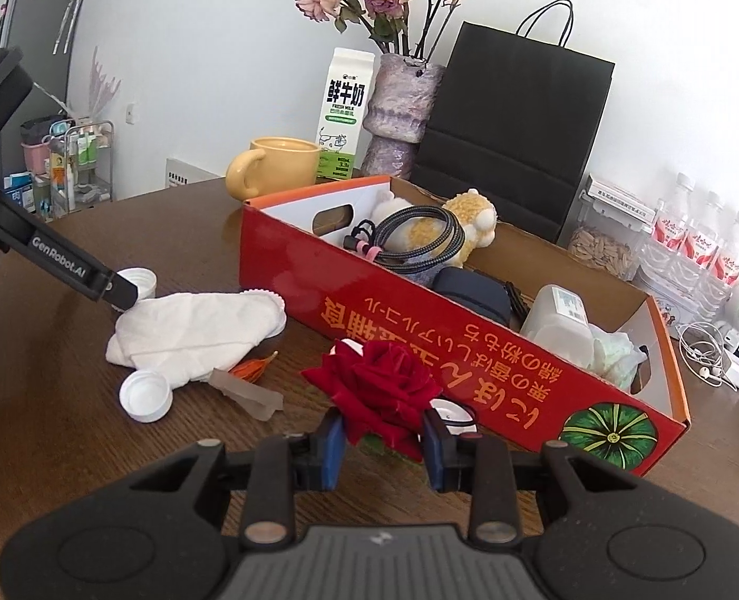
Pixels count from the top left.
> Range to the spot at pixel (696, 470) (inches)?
8.7 in
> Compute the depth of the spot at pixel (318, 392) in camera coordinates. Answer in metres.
0.229 m
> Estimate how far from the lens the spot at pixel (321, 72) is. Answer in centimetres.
78.1 cm
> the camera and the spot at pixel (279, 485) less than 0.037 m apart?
no
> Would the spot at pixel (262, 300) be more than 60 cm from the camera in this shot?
no
